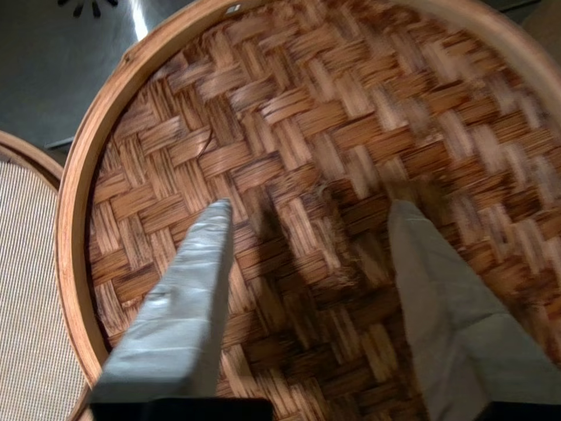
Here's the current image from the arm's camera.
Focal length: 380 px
> Say which is nearer to the lens: the surface at (44, 304) or the lid at (314, 117).
lid at (314, 117)
> How far is the surface at (512, 164) from where the picture was taken? Report lengths in millimetres. Just the number.
183
> Is it the surface at (422, 185) or the surface at (16, 224) that's farther from the camera?
surface at (16, 224)
> If you stretched a string from the lid at (314, 117) straight to the surface at (248, 362), how long would it be? Report lengths in millimetres. Just the number.
123
> Distance from the surface at (422, 185) to the surface at (284, 365)? Report lengths in millimetres. Just the number.
108
> distance from camera to the surface at (284, 365)? Report lengths in millimetres. Just the number.
177
